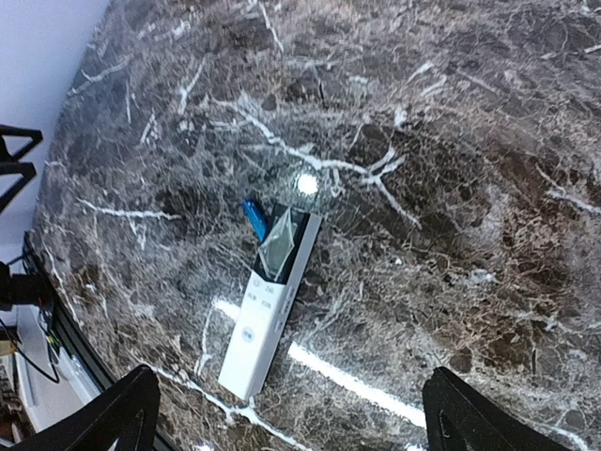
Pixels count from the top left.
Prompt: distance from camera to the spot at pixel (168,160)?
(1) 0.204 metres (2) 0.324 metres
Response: 2

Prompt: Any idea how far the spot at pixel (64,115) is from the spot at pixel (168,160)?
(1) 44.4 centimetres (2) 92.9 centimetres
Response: 1

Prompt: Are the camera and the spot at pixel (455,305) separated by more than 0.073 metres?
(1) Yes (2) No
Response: 1

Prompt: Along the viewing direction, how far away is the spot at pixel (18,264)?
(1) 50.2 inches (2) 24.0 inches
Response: 2

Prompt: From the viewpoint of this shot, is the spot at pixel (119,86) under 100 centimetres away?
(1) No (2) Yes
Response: 2

